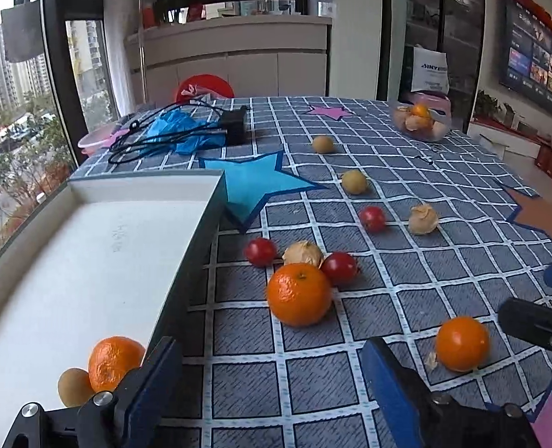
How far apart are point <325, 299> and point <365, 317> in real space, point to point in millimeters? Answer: 36
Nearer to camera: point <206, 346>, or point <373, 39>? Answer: point <206, 346>
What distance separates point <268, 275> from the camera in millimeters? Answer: 199
